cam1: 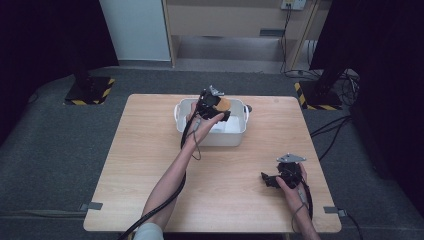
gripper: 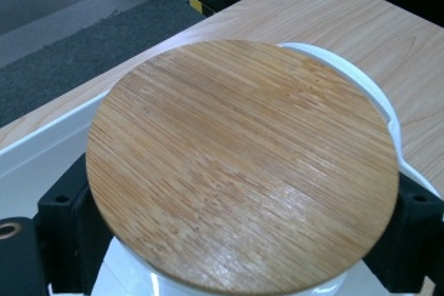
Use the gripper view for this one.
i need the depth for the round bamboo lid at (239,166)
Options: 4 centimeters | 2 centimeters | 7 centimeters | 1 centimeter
7 centimeters
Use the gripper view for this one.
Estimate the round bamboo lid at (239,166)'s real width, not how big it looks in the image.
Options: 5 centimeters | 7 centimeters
7 centimeters
